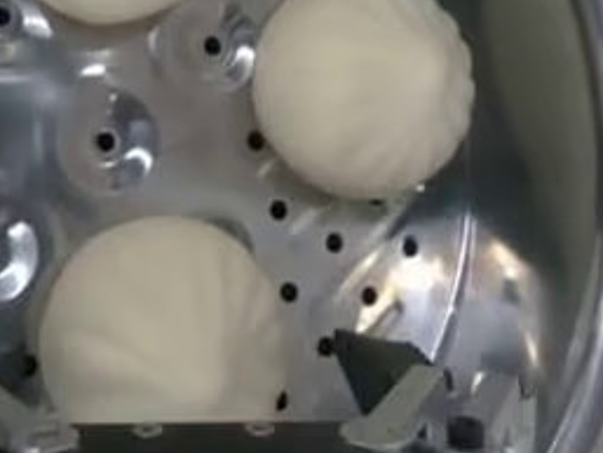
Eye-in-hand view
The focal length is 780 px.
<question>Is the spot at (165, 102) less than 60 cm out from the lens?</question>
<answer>Yes</answer>
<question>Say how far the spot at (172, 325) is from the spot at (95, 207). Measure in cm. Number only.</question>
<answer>4.4</answer>
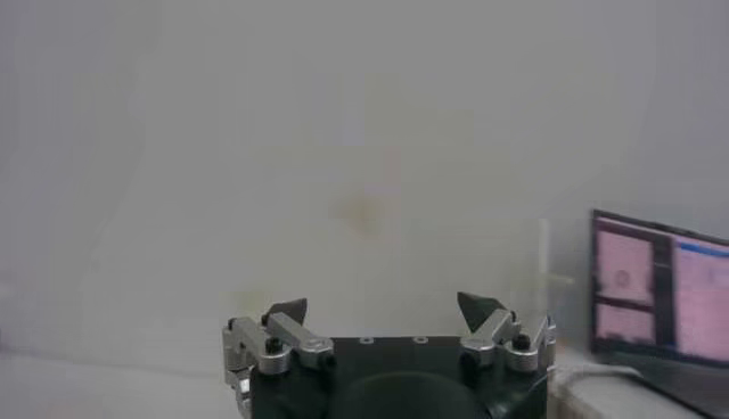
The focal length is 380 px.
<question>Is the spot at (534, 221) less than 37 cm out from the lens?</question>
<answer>No</answer>
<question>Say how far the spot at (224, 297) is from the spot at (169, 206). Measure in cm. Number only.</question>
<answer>17.8</answer>
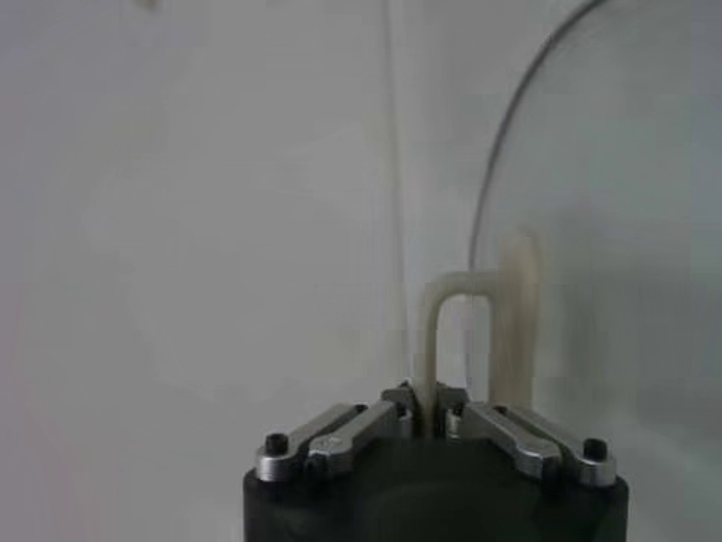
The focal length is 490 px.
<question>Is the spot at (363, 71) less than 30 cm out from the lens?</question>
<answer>No</answer>
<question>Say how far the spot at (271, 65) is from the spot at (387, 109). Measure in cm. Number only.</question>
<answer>13.2</answer>
